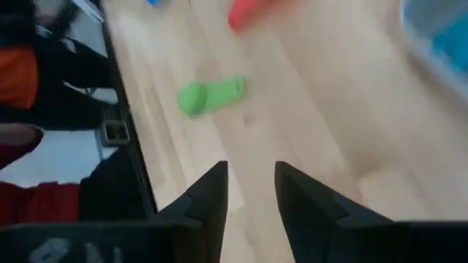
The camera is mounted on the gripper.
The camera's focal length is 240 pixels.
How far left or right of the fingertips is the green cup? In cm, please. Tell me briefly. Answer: I'd say 5.0 centimeters to the left.
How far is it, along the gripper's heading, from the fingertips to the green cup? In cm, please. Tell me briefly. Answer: The green cup is 26.4 centimeters ahead.
